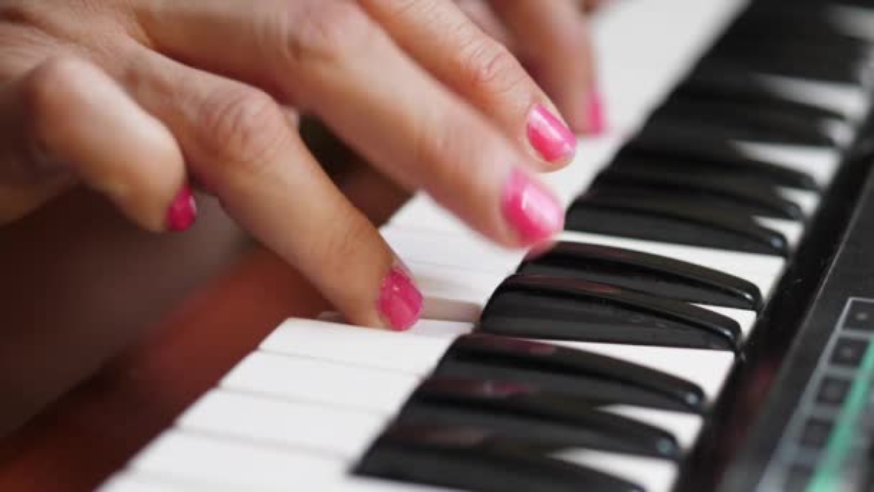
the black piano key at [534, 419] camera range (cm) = 44.7
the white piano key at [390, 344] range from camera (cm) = 48.0
